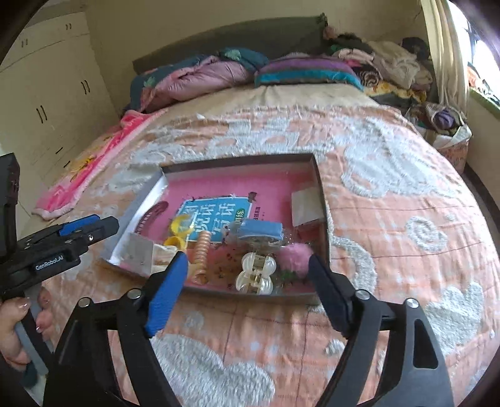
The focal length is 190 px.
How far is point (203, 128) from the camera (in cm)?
55.3
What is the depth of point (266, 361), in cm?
13.8
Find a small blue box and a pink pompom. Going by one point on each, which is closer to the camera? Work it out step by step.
Small blue box: at (261, 229), depth ~ 20.4 cm
Pink pompom: at (295, 255), depth ~ 17.0 cm
Compare the depths: 17.0 < 20.4
Answer: pink pompom
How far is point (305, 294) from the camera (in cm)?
14.3
